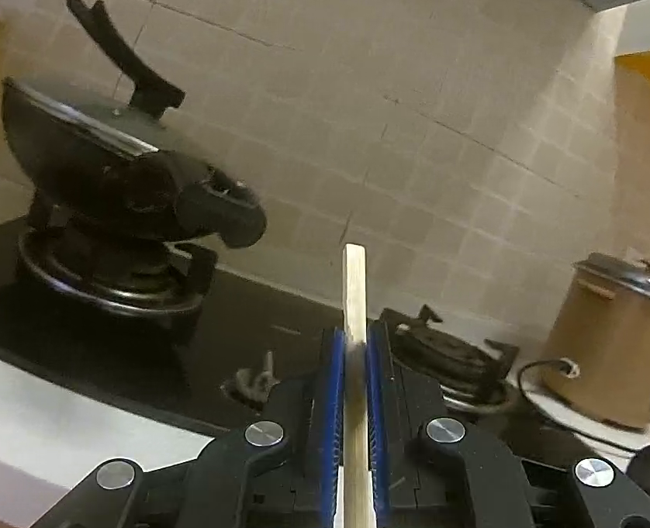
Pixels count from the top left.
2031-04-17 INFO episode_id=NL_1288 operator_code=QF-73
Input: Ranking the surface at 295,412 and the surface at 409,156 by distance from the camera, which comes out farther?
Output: the surface at 409,156
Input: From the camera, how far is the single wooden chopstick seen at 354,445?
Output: ~126mm
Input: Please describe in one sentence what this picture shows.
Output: A black gripper with blue-lined jaws holds a thin, pale stick in front of a kitchen counter with a black gas stove, a lidded dark pan, and a tan lidded container against a tiled wall.
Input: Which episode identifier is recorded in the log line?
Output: NL_1288
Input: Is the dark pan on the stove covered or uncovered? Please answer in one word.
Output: Covered
